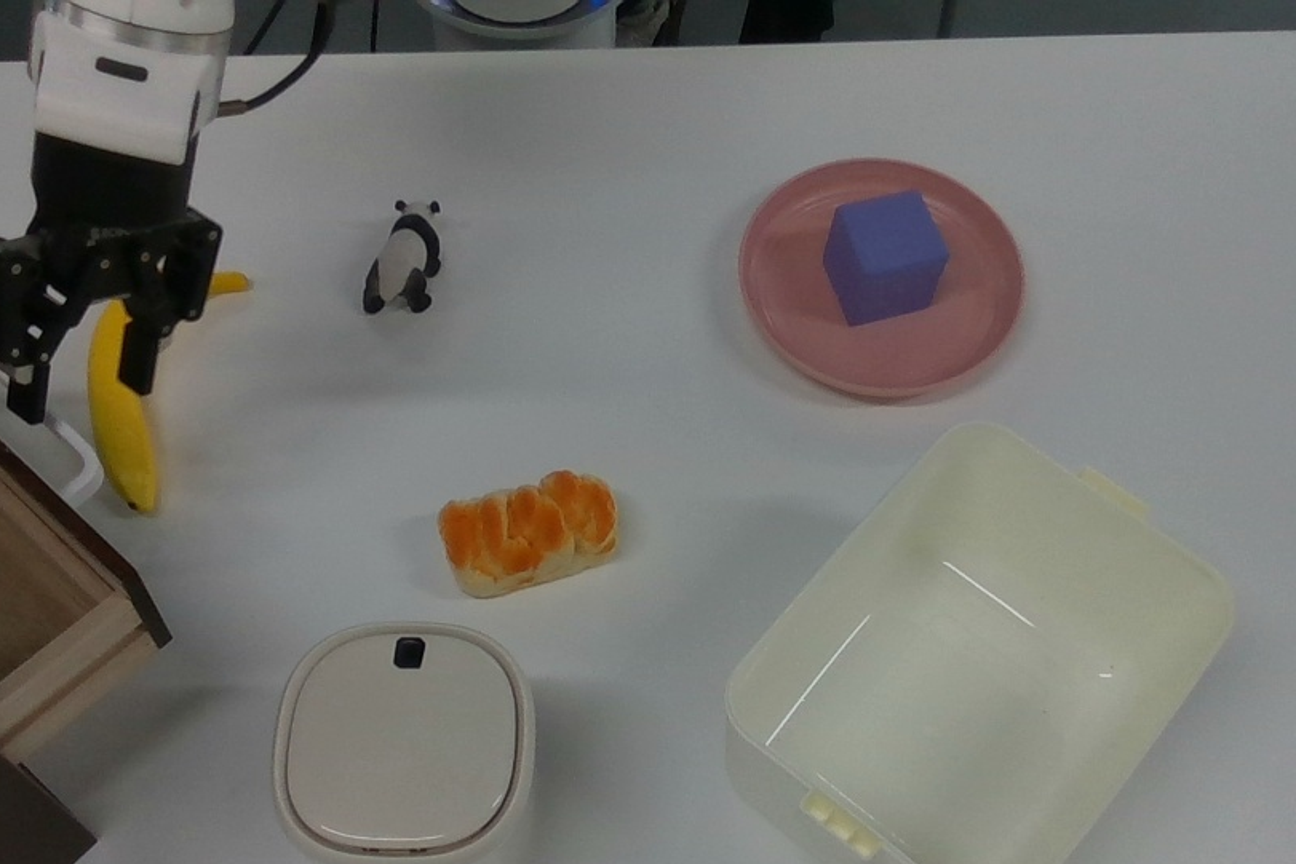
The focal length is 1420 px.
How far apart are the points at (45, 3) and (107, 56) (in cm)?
4.4
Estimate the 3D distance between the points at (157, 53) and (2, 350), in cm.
16.9
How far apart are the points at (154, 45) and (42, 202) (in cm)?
10.5
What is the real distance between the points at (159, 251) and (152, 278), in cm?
1.5
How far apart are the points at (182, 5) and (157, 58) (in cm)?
2.6
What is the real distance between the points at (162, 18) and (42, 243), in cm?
13.1
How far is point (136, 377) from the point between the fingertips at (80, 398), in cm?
3.4
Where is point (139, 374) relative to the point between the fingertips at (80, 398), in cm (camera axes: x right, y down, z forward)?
2.7, -1.6, 1.7
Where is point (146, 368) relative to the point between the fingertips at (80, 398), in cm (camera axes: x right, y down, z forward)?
3.1, -1.9, 1.4
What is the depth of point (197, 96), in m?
0.64
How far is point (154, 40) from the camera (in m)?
0.64
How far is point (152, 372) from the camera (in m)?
0.80
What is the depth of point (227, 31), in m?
0.67
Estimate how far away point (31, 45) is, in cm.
65.5
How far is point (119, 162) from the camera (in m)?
0.67
